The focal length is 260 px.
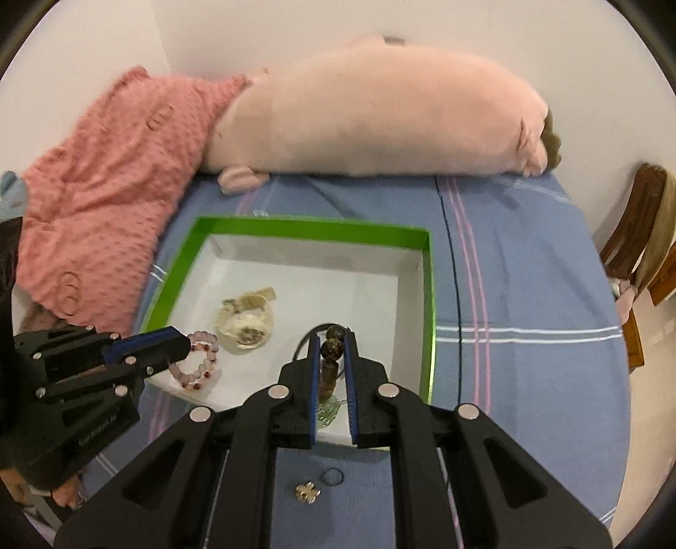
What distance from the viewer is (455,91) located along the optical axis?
0.278 metres

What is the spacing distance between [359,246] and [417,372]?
14.7 centimetres

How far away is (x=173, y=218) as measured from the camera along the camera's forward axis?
15.60 inches

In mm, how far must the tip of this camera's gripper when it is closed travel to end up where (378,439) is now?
65

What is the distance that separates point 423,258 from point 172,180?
410 millimetres

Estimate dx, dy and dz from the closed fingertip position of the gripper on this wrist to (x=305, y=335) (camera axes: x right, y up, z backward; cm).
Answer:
(-3.1, -2.7, -14.0)

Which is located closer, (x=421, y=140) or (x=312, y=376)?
(x=312, y=376)

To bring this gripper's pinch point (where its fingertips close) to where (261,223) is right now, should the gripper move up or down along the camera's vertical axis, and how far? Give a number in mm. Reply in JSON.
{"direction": "up", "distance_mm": 96}

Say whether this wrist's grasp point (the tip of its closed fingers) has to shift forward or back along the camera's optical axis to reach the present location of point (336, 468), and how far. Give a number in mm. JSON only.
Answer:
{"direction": "forward", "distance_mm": 67}

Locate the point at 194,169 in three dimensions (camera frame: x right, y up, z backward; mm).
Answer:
(-252, 192, -391)

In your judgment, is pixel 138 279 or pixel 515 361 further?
pixel 138 279

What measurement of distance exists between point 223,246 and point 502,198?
1.504 feet

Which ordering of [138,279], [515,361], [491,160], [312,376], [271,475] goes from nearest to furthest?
[271,475] → [312,376] → [515,361] → [138,279] → [491,160]

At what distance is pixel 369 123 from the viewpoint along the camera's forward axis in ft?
1.056

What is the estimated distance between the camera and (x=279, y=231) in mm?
290

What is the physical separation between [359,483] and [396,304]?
0.646 ft

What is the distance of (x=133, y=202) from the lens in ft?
1.062

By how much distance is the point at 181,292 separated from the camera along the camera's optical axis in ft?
0.894

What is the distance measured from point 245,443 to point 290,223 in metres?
0.241

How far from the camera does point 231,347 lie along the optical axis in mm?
272

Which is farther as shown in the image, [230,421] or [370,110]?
[370,110]

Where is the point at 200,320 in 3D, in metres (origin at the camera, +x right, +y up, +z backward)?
(-0.168, -0.056, -0.292)

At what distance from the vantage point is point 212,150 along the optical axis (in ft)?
1.312

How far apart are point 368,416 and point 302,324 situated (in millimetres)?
215

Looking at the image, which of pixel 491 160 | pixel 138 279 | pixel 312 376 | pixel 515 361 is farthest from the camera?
pixel 491 160

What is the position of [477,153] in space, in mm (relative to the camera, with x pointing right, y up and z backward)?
(220, 187, -322)

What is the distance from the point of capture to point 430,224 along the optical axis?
35.0cm
